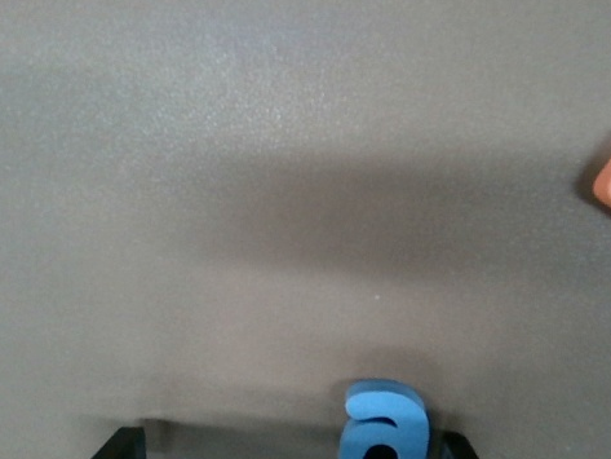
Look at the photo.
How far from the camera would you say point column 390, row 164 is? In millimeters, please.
Approximately 130mm

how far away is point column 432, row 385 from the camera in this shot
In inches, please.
Approximately 5.3in

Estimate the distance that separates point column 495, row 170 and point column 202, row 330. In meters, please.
Approximately 0.090m

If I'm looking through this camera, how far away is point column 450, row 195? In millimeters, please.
Approximately 129mm

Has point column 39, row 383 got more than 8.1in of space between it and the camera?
Nope

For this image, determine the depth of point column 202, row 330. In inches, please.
Approximately 5.5in

